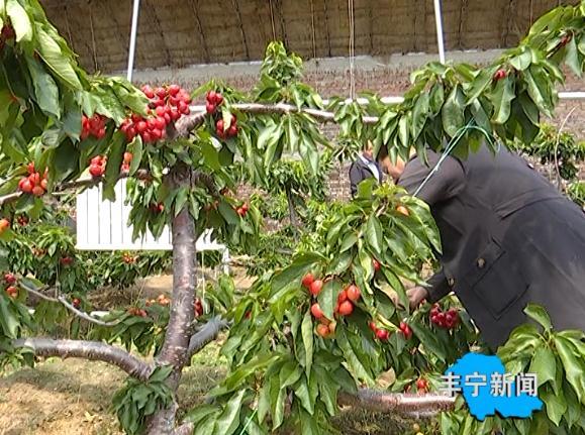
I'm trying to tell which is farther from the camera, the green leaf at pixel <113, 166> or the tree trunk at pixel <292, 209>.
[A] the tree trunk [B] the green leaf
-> [A]
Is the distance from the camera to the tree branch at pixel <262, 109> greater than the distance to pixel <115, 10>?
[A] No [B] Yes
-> [A]
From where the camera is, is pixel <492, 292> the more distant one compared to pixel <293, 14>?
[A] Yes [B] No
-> [B]
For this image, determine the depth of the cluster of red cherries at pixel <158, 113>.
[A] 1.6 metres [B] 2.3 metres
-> [A]
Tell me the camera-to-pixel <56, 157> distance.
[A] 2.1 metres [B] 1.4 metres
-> [B]
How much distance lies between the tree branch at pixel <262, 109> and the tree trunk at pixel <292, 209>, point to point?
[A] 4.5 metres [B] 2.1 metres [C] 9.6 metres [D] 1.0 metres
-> [B]
